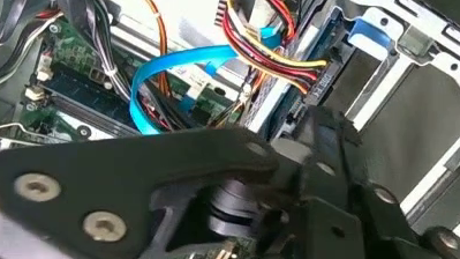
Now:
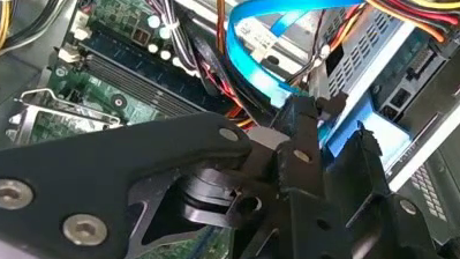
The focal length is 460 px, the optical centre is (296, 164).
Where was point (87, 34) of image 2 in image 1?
[48, 75]
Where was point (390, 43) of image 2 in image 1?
[271, 93]
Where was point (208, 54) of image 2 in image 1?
[146, 94]
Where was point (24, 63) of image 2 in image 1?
out of view
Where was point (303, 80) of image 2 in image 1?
[235, 113]
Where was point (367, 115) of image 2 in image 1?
hidden
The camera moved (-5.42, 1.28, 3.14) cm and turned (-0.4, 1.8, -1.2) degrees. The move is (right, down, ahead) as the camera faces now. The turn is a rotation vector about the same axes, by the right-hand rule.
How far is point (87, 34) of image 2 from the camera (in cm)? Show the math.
Same point in image 1: (48, 75)
Lens distortion: small
Without the rotation = (48, 75) rotated by (0.4, -1.8, 1.2) degrees = (31, 65)
Shift in x = 31 − 87 = -56 px
Pixels from centre = 31 − 296 = -265 px
Depth = (focal length × move right − pixels from centre × move ahead) / shift = (460 × (-5.42) − (-265) × 3.14) / (-56) = (-2493.2 − (-832.1)) / (-56) = -1661.1 / (-56) = 29.7 cm
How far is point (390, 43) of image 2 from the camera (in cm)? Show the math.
Same point in image 1: (271, 93)
Lens distortion: small
Without the rotation = (271, 93) rotated by (0.4, -1.8, 1.2) degrees = (258, 89)
Shift in x = 258 − 390 = -132 px
Pixels from centre = 258 − 296 = -38 px
Depth = (focal length × move right − pixels from centre × move ahead) / shift = (460 × (-5.42) − (-38) × 3.14) / (-132) = (-2493.2 − (-119.32)) / (-132) = -2373.88 / (-132) = 18.0 cm
